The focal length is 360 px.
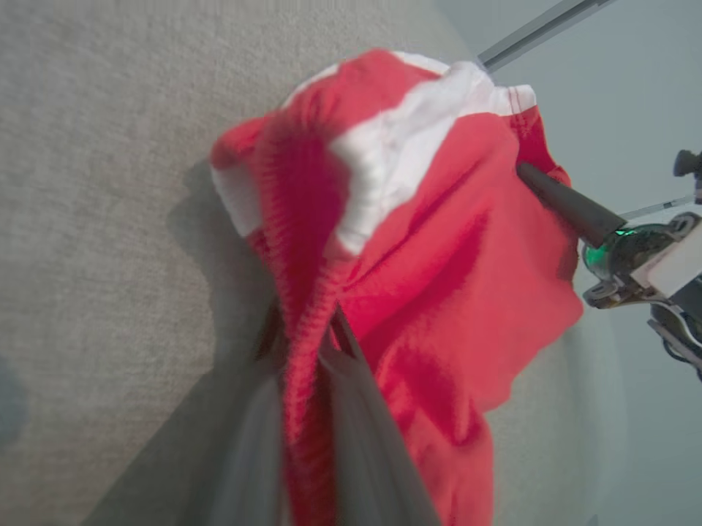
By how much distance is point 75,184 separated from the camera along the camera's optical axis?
0.07 meters

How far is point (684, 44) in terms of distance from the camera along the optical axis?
0.75m

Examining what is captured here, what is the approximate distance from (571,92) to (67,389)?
1.04m

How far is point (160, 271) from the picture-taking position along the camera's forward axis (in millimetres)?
81

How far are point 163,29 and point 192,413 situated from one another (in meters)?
0.10

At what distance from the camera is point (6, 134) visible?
62 mm

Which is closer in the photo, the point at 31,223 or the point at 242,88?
the point at 31,223

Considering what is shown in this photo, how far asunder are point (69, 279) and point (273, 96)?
0.09m

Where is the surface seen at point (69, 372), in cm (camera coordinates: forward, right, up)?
(6.3, -5.5, -2.1)

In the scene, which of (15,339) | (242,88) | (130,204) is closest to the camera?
(15,339)

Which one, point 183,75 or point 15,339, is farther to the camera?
point 183,75

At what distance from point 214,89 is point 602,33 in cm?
88.5

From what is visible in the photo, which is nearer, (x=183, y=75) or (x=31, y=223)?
(x=31, y=223)

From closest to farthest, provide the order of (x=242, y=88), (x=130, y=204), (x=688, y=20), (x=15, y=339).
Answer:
(x=15, y=339) < (x=130, y=204) < (x=242, y=88) < (x=688, y=20)

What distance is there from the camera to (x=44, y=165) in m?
0.07

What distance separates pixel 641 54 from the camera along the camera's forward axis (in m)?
0.77

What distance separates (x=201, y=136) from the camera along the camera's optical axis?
0.10 meters

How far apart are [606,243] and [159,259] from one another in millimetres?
299

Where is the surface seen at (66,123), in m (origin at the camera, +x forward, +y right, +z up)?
(0.071, -0.061, 0.030)

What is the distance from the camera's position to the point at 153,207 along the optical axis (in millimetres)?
82

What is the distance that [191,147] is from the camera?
0.307ft

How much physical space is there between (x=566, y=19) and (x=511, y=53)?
3.89 inches

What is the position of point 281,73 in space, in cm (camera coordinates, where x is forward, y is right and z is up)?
(12.9, -2.5, 6.8)
